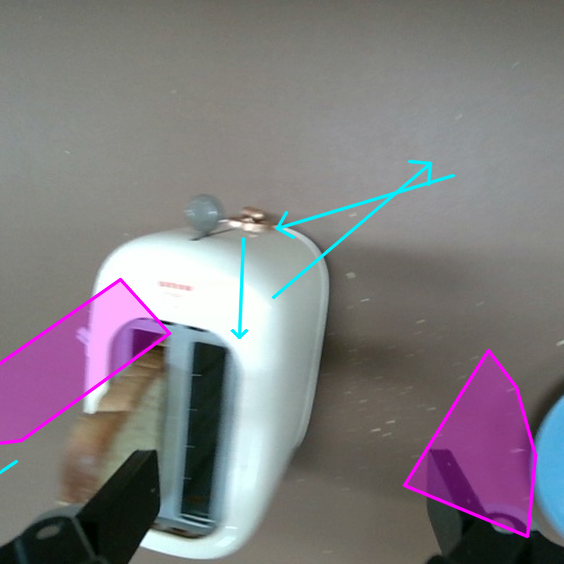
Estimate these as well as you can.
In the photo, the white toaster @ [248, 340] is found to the left of the gripper.
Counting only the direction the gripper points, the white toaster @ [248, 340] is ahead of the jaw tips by 11 centimetres.
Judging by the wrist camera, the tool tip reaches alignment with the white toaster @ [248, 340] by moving up.
